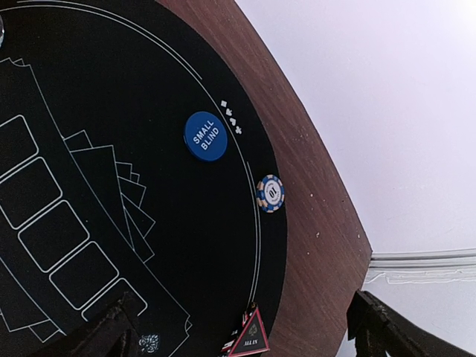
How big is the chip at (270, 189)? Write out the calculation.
Real size ≈ 4.2 cm
Edges: (270, 175), (270, 212)
Apparent size = 212 − 175 = 37 px
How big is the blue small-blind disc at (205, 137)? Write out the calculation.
Real size ≈ 4.9 cm
Edges: (205, 111), (205, 161)
Apparent size = 161 − 111 = 50 px
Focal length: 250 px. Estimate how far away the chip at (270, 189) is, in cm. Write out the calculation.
Depth = focal length × real size / apparent size = 250 × 4.2 / 37 = 28.4 cm
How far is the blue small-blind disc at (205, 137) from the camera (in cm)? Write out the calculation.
Depth = focal length × real size / apparent size = 250 × 4.9 / 50 = 24.5 cm
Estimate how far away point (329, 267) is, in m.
0.364
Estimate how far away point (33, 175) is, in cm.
13.2
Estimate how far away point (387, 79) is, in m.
0.290
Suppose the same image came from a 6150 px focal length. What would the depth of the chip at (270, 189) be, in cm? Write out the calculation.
Depth = focal length × real size / apparent size = 6150 × 4.2 / 37 = 698.1 cm
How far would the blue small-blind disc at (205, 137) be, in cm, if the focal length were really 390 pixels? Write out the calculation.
Depth = focal length × real size / apparent size = 390 × 4.9 / 50 = 38.2 cm
